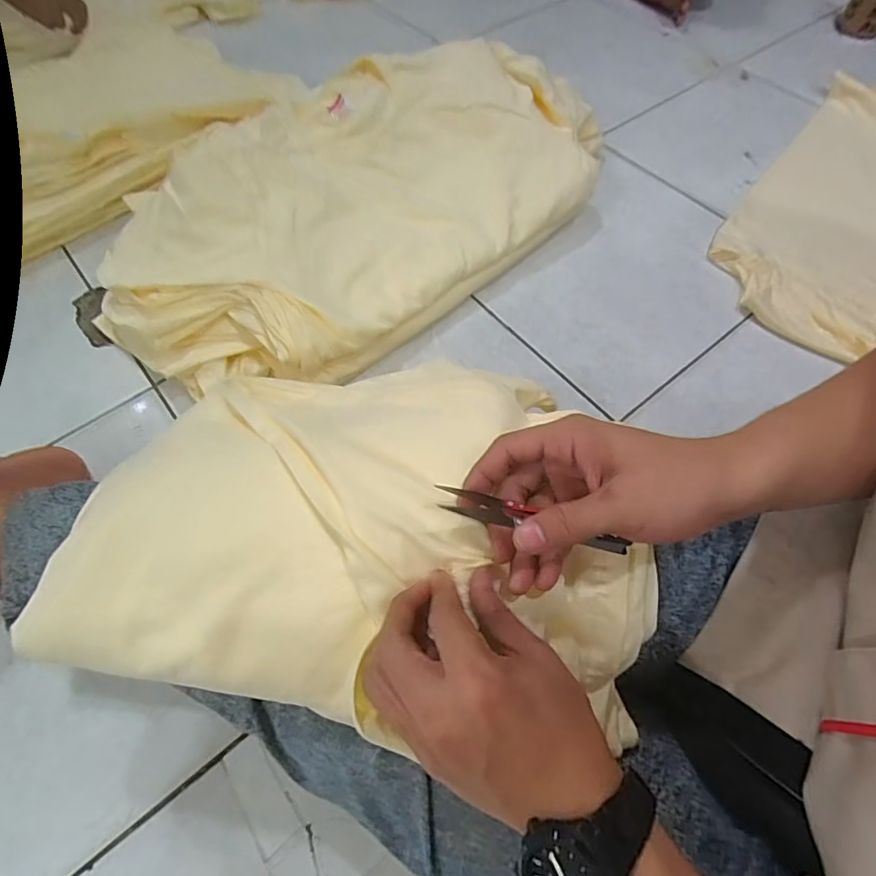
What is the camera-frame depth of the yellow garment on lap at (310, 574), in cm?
34.0
